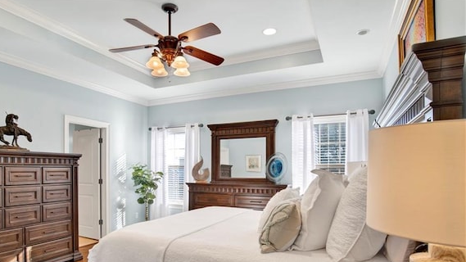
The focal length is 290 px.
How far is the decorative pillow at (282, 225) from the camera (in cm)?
175.4
